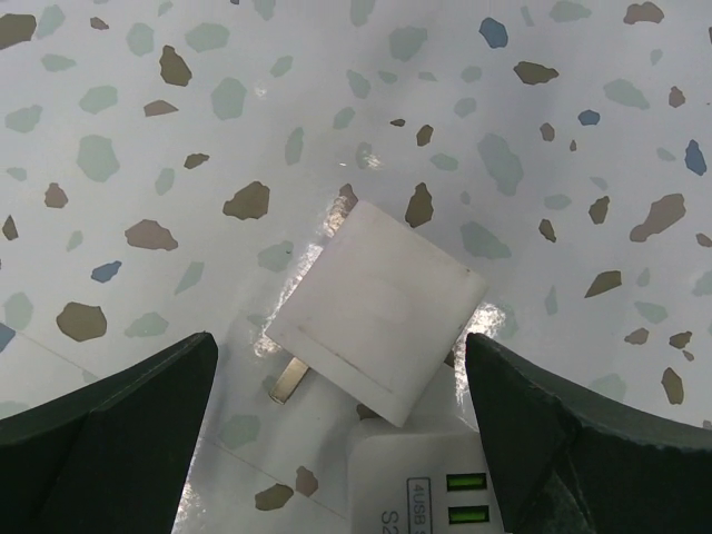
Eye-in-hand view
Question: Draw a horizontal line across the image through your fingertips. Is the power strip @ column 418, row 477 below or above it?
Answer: Below.

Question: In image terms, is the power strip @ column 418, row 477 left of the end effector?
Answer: No.

